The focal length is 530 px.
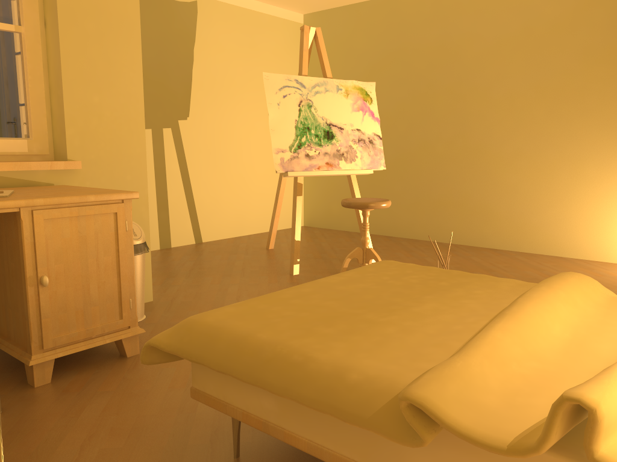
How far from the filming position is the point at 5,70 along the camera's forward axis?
103 inches

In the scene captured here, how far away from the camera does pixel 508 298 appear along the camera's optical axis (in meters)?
1.71

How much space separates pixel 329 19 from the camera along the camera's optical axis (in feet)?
18.9

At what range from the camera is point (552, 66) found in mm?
4389

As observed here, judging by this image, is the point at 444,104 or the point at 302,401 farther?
the point at 444,104

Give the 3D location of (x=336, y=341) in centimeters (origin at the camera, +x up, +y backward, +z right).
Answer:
(-27, -132, 7)

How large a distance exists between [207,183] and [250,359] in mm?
4053

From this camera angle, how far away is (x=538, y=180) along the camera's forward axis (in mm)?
4565

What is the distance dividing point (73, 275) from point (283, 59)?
14.1 feet

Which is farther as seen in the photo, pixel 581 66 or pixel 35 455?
pixel 581 66

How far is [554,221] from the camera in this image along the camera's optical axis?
14.8 feet

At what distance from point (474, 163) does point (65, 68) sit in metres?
3.55

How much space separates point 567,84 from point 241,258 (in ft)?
9.89

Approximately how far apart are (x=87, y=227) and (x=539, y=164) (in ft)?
12.4

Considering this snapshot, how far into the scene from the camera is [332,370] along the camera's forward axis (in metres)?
1.17

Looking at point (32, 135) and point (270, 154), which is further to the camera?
point (270, 154)

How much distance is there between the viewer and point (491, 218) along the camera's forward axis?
486 centimetres

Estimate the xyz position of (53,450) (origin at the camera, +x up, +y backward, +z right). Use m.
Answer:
(-0.66, -1.61, -0.77)

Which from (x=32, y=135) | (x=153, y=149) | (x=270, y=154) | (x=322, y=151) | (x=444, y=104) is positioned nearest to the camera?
(x=32, y=135)

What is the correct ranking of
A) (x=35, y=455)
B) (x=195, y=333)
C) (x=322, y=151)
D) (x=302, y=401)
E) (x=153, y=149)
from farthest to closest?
(x=153, y=149) > (x=322, y=151) > (x=35, y=455) > (x=195, y=333) > (x=302, y=401)

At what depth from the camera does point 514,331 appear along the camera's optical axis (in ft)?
4.09

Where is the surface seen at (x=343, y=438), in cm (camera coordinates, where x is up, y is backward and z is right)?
(-47, -121, 8)

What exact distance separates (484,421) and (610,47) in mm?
4142
